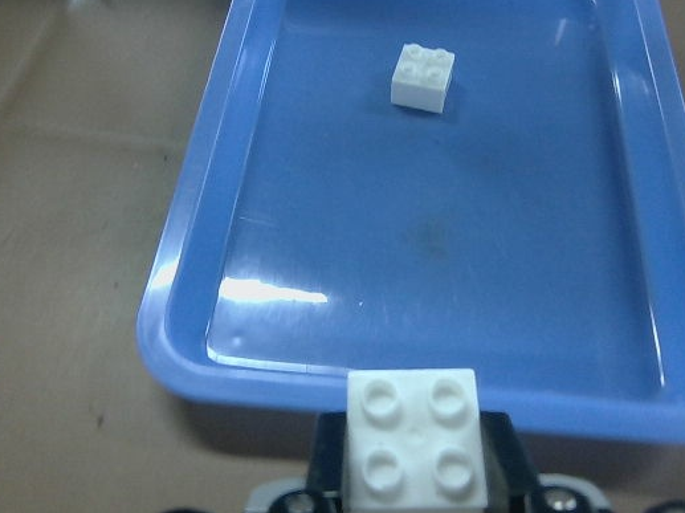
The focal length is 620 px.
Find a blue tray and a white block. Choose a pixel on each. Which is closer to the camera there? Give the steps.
Blue tray: at (521, 236), depth ≈ 32.9 cm
White block: at (421, 77), depth ≈ 36.4 cm
Depths: 32.9 < 36.4
Closer: blue tray
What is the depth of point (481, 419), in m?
0.15
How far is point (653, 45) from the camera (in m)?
0.36
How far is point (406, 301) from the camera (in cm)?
30.8
